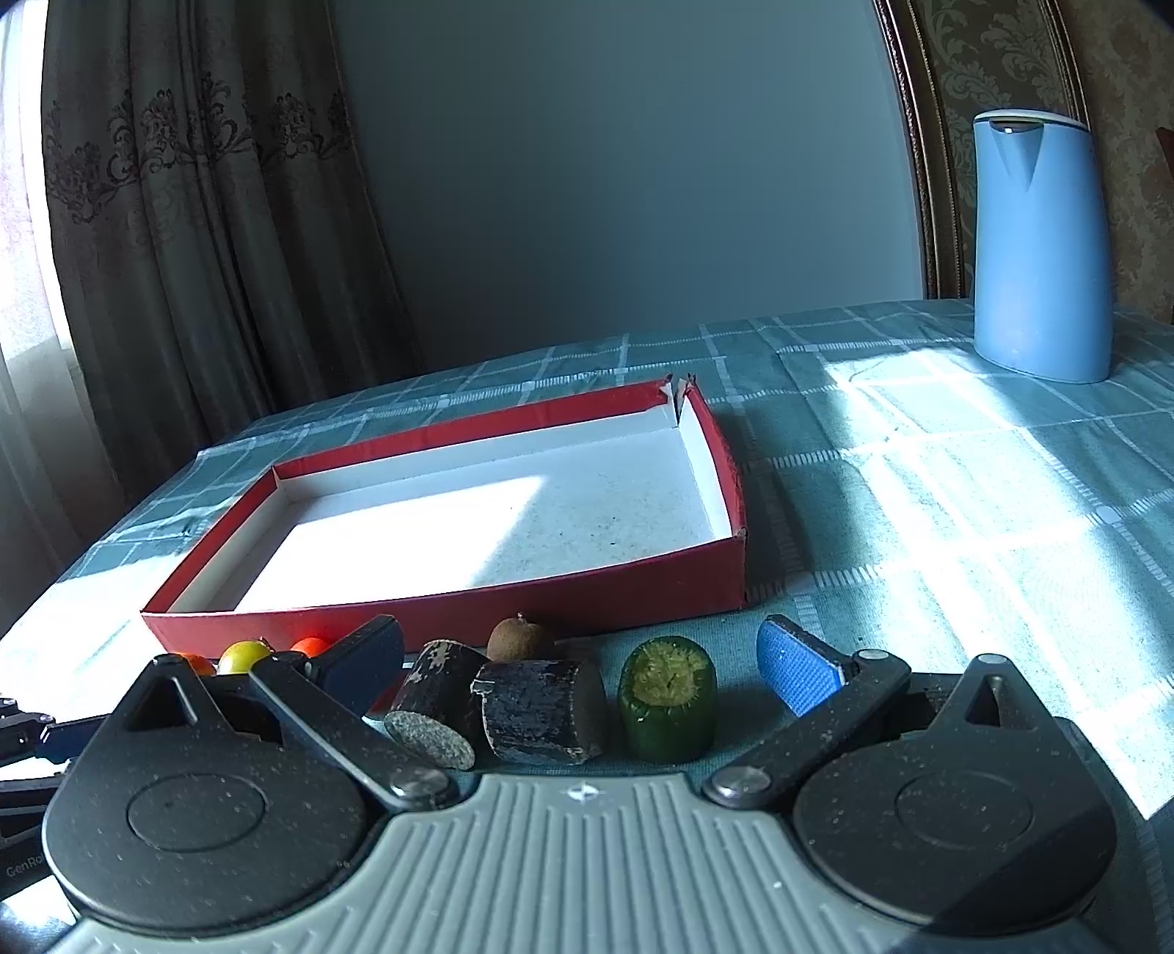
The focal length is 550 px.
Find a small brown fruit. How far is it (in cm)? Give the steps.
Position in the image: (517, 638)
Edge pixels: (489, 641), (552, 634)
Size in pixels = √((552 - 489)² + (641 - 634)²) = 63 px
Real size ≈ 2.3 cm
Depth = focal length · real size / size in pixels = 550 · 2.3 / 63 = 20.1 cm
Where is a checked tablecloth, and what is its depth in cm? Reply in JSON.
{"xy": [916, 500], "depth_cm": 23.8}
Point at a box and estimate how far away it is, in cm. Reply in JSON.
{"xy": [456, 613], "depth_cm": 20.6}
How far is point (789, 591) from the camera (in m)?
0.212
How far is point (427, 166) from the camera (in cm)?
112.1
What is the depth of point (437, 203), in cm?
116.3
